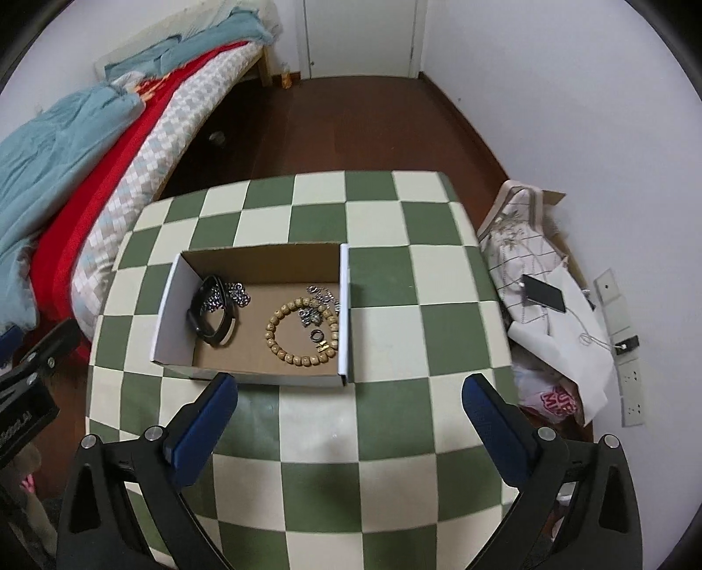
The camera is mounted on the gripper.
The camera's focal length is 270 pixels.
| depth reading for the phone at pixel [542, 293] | 54.3 centimeters |
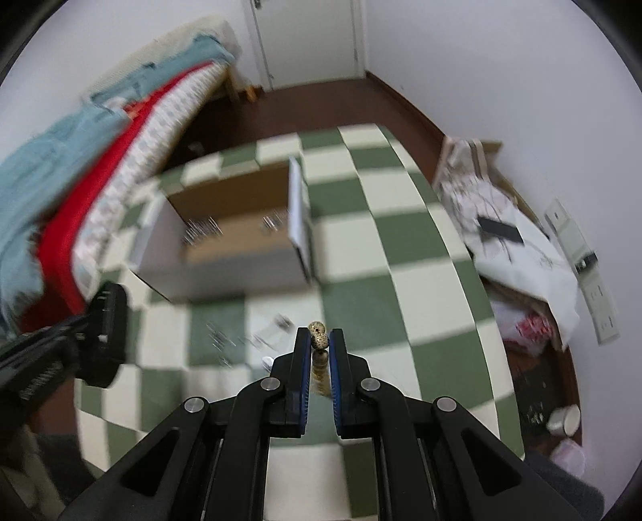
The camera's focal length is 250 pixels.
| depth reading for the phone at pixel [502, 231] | 52.0 centimeters |
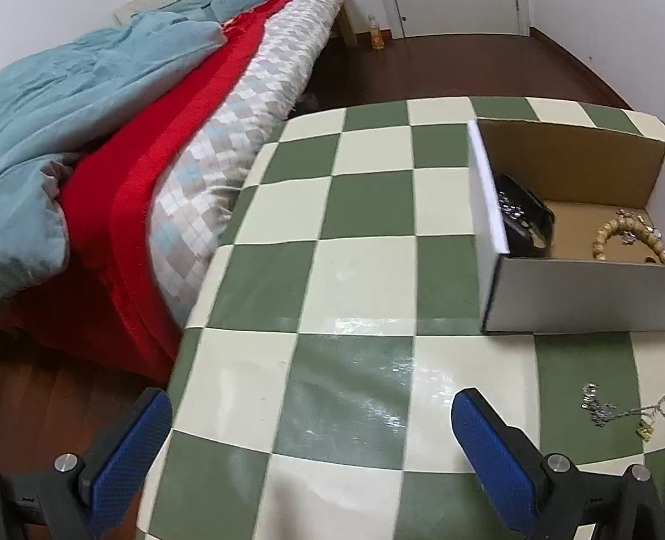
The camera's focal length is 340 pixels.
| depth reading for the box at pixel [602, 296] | 13.4 centimeters |
